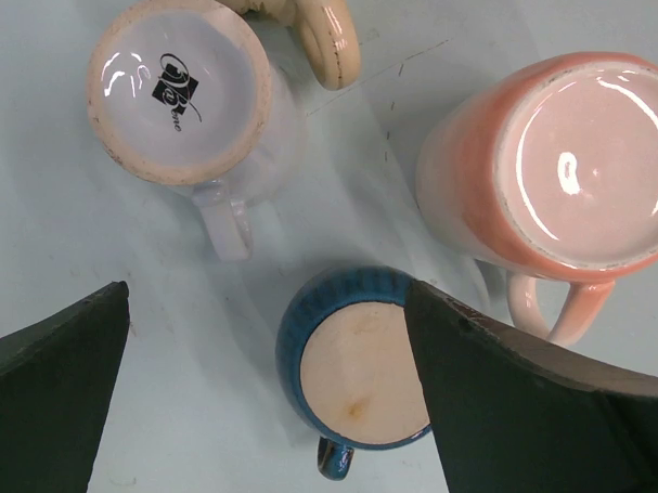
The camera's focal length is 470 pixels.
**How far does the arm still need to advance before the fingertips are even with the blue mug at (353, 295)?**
0.026 m.

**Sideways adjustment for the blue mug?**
Right: 0.036 m.

